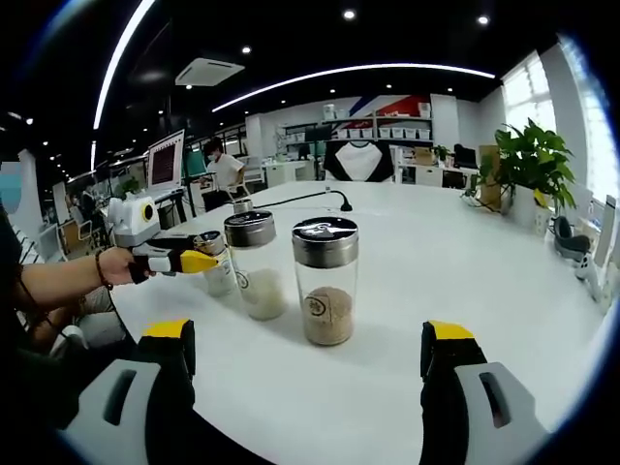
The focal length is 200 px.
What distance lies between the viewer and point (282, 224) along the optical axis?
0.542 metres

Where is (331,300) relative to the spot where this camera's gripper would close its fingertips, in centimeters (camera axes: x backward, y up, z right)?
(-3.2, -0.1, 0.8)

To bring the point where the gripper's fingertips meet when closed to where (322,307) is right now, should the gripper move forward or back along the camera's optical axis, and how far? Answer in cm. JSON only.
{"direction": "forward", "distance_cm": 3.5}

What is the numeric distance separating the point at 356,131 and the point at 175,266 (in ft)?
17.616

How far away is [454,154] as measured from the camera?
237.0 cm

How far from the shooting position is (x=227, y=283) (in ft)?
0.892

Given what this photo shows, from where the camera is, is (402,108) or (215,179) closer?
(215,179)

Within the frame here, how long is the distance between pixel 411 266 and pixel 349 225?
0.673 ft

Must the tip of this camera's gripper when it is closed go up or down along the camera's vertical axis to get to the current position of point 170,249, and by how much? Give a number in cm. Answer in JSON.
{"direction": "up", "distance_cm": 3.1}

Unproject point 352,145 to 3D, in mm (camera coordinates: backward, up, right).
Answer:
(-1310, 597, 304)

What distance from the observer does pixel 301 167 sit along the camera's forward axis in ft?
13.232

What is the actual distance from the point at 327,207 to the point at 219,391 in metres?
0.588

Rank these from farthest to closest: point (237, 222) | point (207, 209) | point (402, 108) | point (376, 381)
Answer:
point (402, 108), point (207, 209), point (237, 222), point (376, 381)

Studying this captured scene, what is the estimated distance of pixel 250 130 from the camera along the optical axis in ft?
18.785

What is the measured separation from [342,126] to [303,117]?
4.087 feet

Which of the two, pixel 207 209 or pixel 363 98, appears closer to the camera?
pixel 207 209

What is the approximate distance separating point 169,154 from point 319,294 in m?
0.885

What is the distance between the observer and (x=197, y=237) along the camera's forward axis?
10.06 inches

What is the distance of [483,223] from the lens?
0.439m

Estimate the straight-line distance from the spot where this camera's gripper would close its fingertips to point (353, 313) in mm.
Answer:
67

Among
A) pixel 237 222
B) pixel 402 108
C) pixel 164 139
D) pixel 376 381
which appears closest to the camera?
pixel 376 381

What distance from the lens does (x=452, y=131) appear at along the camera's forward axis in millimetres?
3503

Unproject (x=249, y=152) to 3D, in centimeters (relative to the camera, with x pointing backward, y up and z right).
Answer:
(-593.2, 250.1, -186.3)

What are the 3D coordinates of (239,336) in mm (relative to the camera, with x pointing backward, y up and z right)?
(-201, -119, -78)

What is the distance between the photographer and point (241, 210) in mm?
430

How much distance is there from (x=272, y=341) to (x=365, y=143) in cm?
138.5

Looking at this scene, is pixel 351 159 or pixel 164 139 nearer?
pixel 164 139
